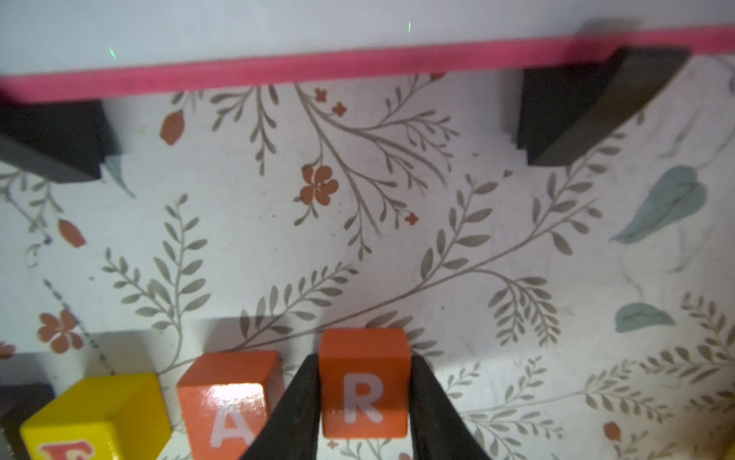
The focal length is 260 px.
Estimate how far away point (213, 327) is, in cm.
9.5
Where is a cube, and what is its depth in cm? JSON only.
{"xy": [231, 385], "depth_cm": 8.3}
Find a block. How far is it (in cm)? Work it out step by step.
Pixel: (363, 357)
Edge pixels: (321, 383), (408, 383)
Span in the image = 408 - 321 = 87 px
Actual span ≈ 2.8 cm
Distance = focal length * actual span / span in the image = 260 * 2.8 / 87 = 8.4 cm
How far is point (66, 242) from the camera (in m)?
0.088
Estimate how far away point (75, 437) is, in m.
0.081
